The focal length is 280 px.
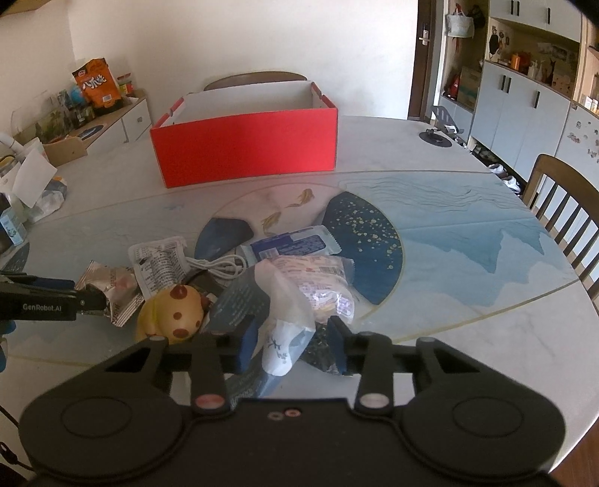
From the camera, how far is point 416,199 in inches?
15.05

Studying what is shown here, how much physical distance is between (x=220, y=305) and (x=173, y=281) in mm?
102

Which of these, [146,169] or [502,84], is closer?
[146,169]

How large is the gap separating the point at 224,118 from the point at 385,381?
1.243 ft

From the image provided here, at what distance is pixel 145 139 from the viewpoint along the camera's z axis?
24.14 inches

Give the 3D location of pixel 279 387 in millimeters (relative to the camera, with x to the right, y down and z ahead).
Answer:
(-11, 106, 207)

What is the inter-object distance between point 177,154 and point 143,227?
0.122 metres

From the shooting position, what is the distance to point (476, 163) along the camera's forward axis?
19.02 inches

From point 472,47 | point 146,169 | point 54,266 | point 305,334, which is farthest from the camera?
point 472,47

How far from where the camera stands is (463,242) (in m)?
0.317

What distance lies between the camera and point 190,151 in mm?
378

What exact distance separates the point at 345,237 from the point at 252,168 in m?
0.192

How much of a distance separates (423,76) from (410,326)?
331.1cm

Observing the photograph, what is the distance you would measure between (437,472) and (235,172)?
437 millimetres

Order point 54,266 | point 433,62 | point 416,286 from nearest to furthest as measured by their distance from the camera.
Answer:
1. point 416,286
2. point 54,266
3. point 433,62

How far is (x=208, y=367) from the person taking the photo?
0.231ft

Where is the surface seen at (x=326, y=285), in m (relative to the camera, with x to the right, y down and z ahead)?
(0.027, 0.024, 0.224)

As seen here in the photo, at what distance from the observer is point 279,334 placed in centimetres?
13.0

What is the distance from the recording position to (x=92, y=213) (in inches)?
15.46

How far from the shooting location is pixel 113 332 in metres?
0.239

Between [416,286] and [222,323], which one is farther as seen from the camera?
[416,286]

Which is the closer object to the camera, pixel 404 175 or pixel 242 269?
pixel 242 269

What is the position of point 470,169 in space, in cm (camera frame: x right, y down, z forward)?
(35.6, -17.4, 46.1)
